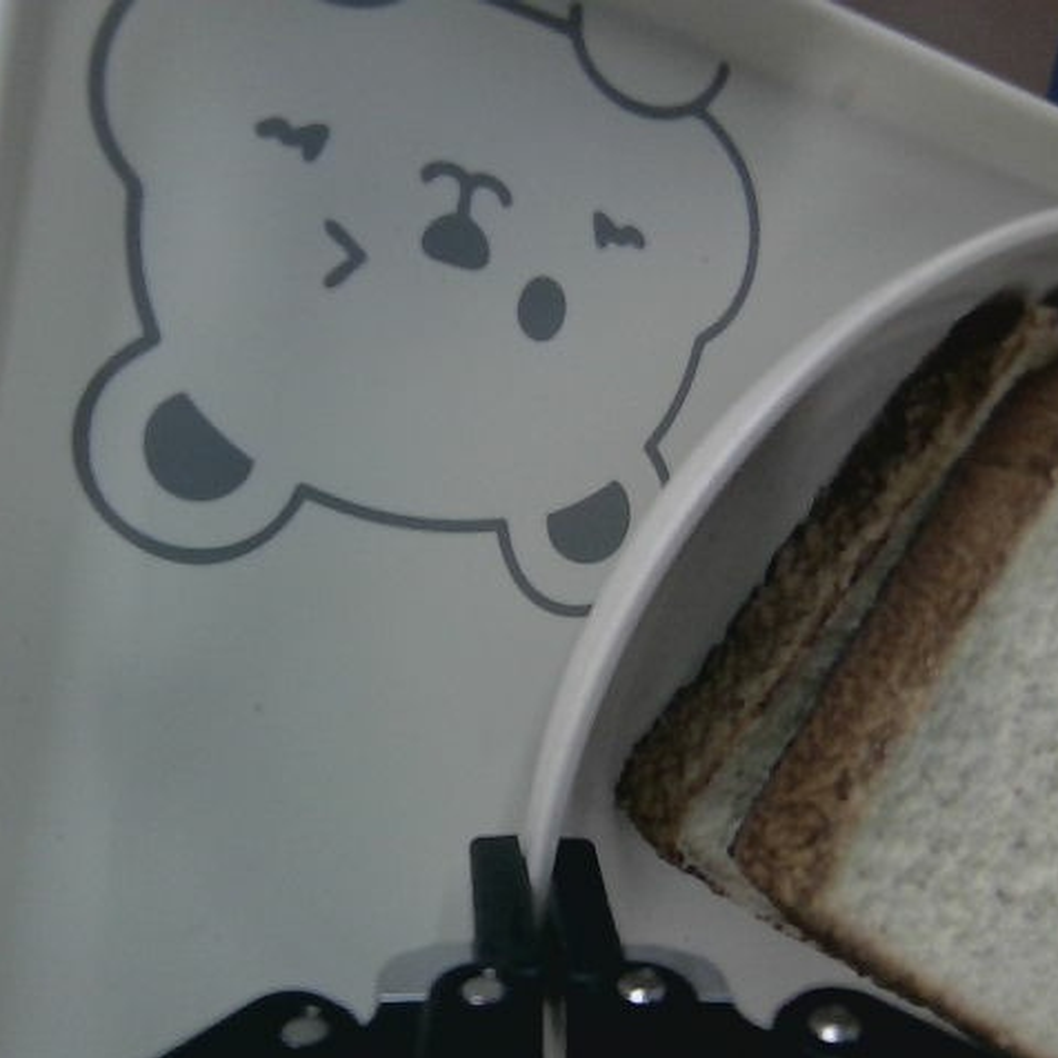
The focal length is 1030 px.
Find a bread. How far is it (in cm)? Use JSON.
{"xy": [692, 779], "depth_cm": 17.6}
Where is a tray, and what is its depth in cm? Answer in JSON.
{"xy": [356, 305], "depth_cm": 16.5}
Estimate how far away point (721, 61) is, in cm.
18.2
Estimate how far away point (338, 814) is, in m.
0.177
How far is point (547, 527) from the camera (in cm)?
18.3
